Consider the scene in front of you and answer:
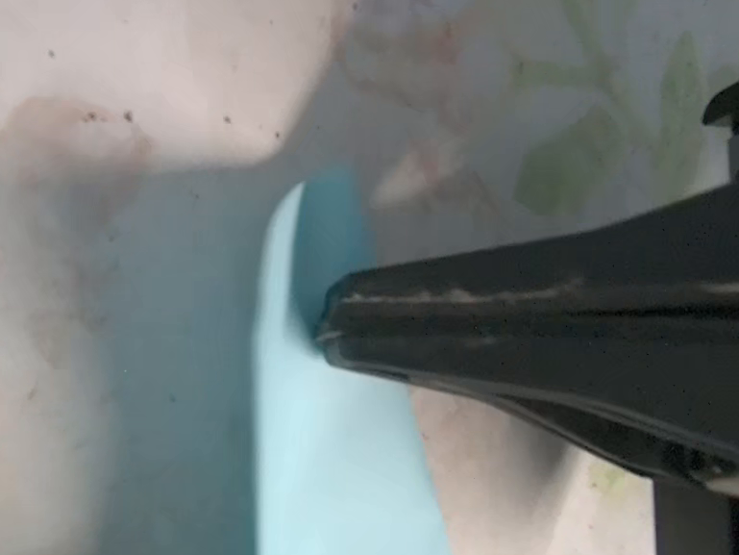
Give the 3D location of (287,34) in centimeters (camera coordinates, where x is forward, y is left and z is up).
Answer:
(10.0, 1.4, 3.5)

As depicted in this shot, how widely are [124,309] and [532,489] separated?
10.3cm

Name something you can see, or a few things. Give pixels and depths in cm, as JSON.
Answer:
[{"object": "sheet", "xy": [345, 520], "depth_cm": 10.9}]

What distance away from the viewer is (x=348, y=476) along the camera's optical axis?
0.11m

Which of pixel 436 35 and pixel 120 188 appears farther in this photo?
pixel 436 35

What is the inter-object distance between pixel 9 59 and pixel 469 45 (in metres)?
0.09

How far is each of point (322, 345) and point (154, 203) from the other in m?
0.03

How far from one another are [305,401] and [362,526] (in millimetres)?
24

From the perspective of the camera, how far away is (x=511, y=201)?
0.466 feet

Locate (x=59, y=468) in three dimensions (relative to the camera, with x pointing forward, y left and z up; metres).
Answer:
(0.075, 0.039, -0.022)

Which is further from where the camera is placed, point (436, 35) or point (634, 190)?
point (634, 190)

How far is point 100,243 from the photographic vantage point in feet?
0.26

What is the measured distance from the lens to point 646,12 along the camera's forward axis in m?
0.18

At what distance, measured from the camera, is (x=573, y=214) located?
15.8cm

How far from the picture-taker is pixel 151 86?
8.3 cm

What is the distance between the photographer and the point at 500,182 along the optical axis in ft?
0.46

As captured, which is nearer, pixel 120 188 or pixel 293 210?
pixel 120 188

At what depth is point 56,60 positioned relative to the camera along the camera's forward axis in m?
0.07
